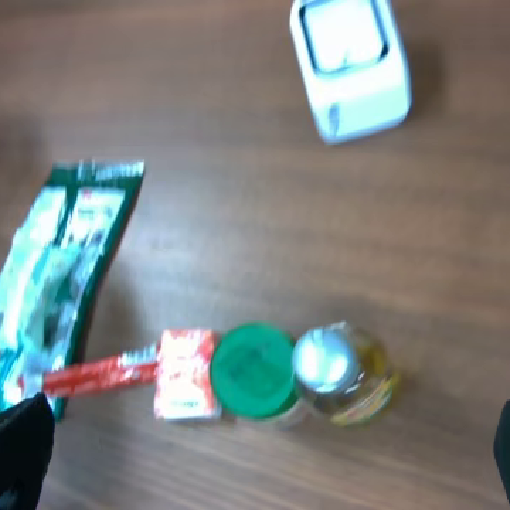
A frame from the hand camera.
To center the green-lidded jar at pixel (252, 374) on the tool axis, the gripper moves 1.6 cm to the left and 13.6 cm down.
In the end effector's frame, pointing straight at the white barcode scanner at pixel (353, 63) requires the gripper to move up.
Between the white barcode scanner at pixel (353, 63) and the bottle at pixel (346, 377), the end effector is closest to the bottle.
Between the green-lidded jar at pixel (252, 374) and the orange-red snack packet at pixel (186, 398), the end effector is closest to the green-lidded jar.
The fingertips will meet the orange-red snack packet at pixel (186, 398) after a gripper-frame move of 7.5 cm to the left, 19.9 cm down and 22.7 cm forward.
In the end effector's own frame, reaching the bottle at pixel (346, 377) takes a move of 3.4 cm to the right, 7.7 cm down and 10.7 cm forward.
